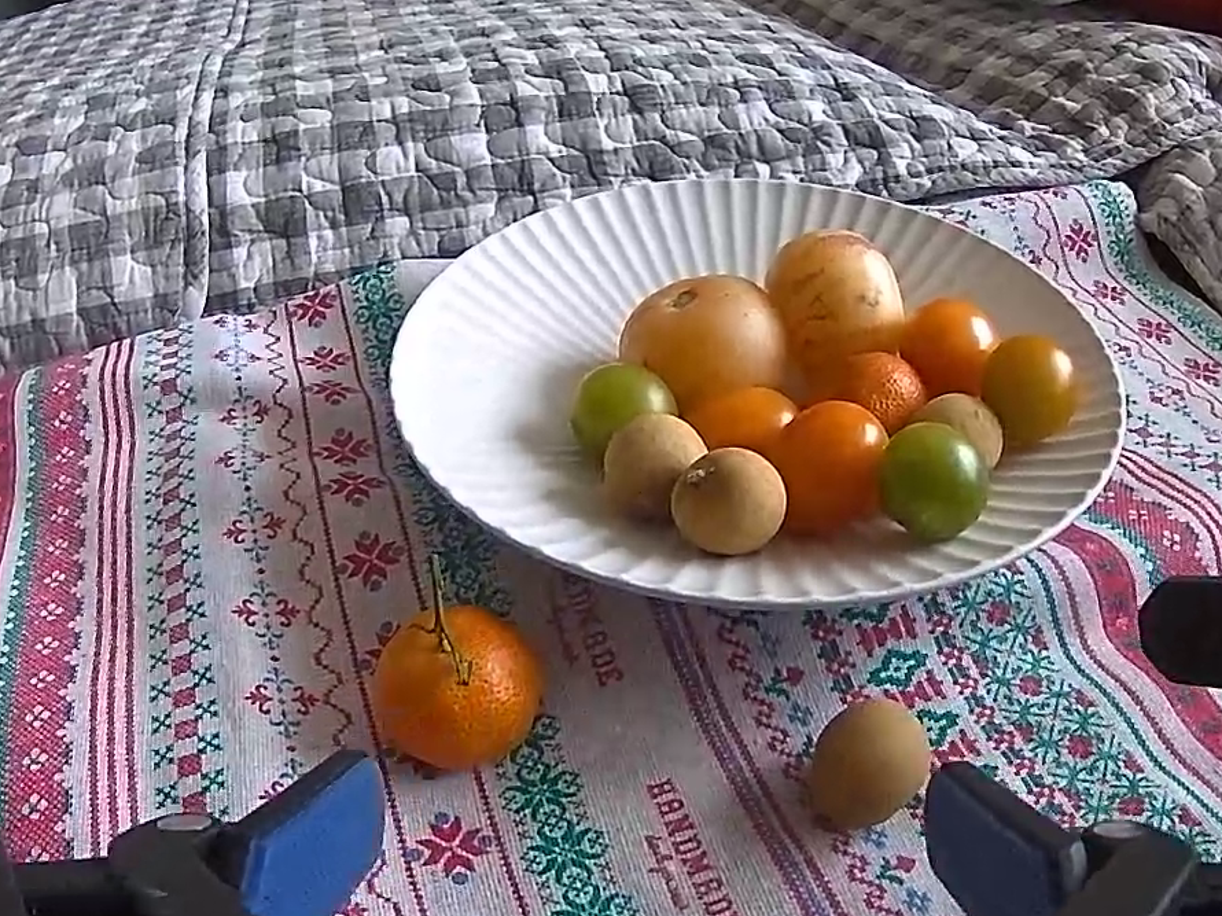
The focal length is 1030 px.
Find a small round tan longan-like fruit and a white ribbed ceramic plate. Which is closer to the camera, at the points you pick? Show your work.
Small round tan longan-like fruit: pixel (868, 761), depth ≈ 21.3 cm
White ribbed ceramic plate: pixel (494, 339), depth ≈ 31.3 cm
Compare the depths: 21.3 < 31.3
Closer: small round tan longan-like fruit
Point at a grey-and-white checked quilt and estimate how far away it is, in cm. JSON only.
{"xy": [275, 106], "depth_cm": 39.0}
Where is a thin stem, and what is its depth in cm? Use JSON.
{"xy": [442, 633], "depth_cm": 22.1}
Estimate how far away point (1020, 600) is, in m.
0.258
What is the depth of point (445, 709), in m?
0.217
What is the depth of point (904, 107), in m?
0.424
